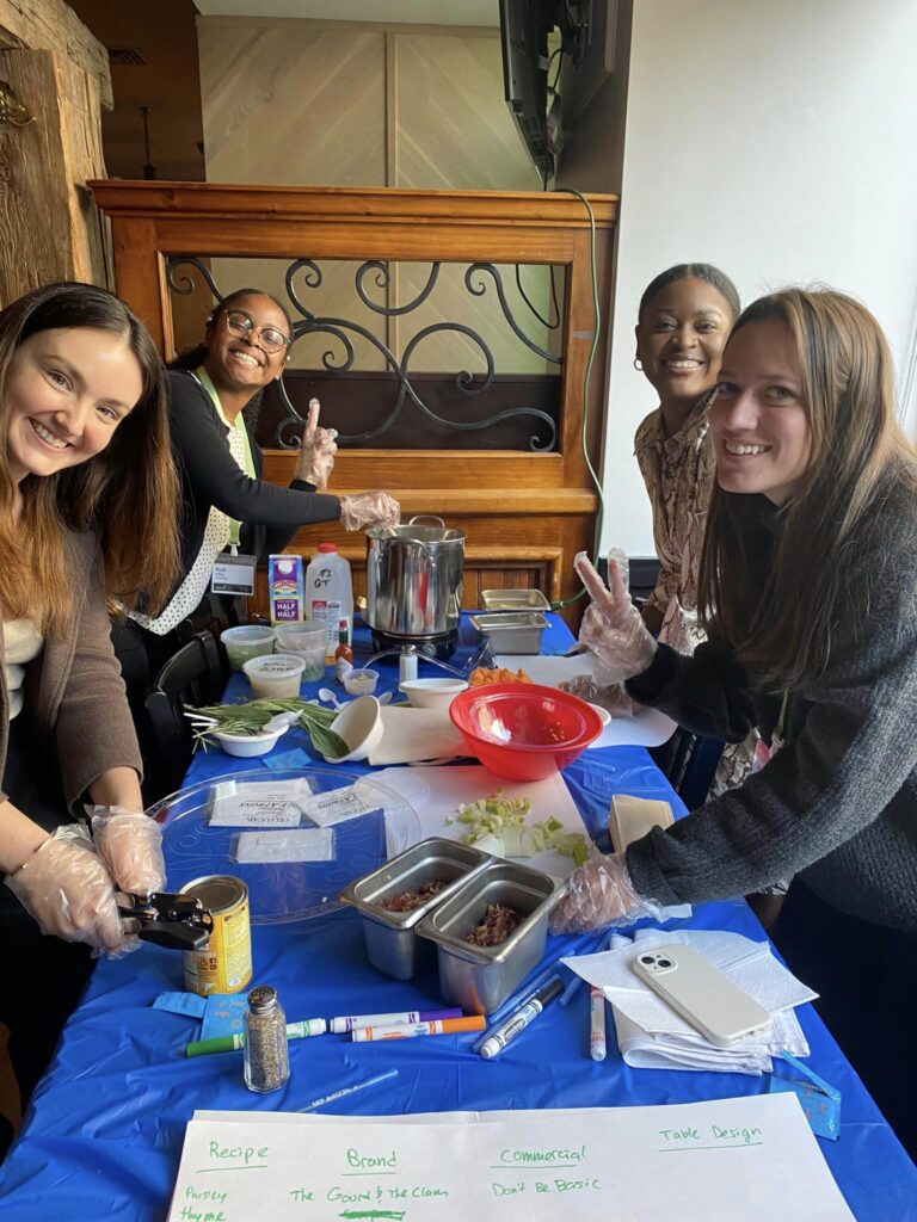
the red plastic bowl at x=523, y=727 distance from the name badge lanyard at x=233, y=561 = 0.80 m
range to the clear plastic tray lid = 1.31 m
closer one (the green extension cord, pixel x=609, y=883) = pixel x=609, y=883
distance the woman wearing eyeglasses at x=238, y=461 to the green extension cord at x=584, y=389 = 0.97 m
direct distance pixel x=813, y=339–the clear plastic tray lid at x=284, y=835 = 0.91 m
